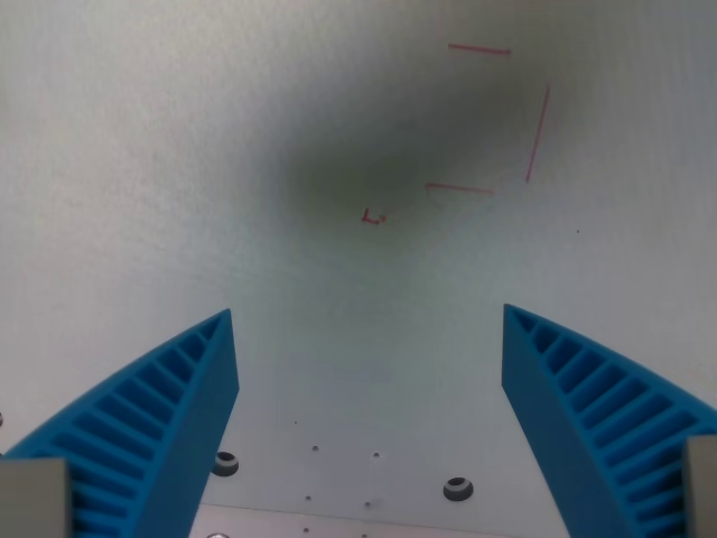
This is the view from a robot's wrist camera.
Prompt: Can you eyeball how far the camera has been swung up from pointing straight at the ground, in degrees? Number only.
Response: 25

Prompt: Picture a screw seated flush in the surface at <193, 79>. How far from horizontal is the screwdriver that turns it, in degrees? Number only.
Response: 90

